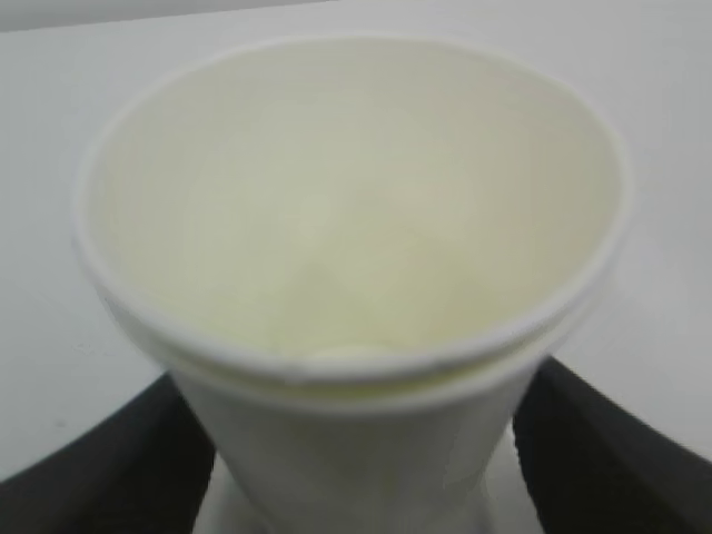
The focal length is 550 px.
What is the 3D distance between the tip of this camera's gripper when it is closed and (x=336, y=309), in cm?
3.1

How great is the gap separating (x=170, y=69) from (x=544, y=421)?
0.886 feet

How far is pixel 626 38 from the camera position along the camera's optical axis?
12.31 inches

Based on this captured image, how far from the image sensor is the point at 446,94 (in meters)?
0.11

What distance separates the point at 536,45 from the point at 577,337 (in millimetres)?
208

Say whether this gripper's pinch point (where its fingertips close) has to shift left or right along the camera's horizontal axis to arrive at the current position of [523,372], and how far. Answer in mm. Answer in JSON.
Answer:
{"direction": "right", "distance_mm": 32}

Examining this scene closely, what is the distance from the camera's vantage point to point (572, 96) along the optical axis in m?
0.27

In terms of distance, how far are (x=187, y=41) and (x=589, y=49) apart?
0.751 ft

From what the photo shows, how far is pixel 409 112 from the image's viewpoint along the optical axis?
0.11m

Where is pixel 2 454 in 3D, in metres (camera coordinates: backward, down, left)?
(-0.137, 0.051, 0.088)

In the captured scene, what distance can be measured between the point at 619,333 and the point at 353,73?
0.11 meters

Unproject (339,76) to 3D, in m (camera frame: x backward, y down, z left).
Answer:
(-0.109, -0.034, 0.003)

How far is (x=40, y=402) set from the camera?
148mm

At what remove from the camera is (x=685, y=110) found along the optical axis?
0.25m

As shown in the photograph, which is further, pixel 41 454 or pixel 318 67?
pixel 41 454

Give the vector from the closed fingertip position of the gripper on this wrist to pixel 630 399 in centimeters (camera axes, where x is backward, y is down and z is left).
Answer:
(-2.5, 0.8, -7.0)

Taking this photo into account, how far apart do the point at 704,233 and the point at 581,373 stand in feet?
0.27

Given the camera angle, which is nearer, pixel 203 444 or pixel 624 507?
pixel 624 507

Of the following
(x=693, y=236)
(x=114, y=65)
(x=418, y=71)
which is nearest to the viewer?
(x=418, y=71)

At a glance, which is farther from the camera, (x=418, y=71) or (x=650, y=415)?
(x=650, y=415)

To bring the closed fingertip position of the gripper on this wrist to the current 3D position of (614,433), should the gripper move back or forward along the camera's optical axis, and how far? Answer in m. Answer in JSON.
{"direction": "back", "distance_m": 0.037}

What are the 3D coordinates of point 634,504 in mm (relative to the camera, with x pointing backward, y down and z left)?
(-71, 33, -36)

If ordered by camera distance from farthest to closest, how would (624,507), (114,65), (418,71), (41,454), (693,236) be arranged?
(114,65) > (693,236) > (41,454) > (418,71) > (624,507)

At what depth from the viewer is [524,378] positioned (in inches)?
4.36

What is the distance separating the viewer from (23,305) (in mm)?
174

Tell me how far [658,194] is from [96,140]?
0.23 meters

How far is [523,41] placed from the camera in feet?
1.03
